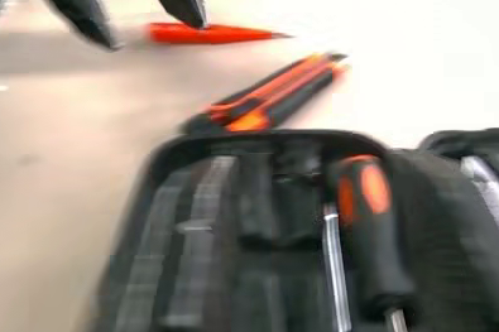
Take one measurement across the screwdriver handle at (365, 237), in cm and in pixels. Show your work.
True size ≈ 2.2 cm
Edges: (349, 242), (397, 230)
Apparent size = sqrt((397 - 349)^2 + (242 - 230)^2) = 49 px
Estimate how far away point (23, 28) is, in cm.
41.5
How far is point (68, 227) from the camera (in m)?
0.255
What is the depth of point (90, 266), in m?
0.236
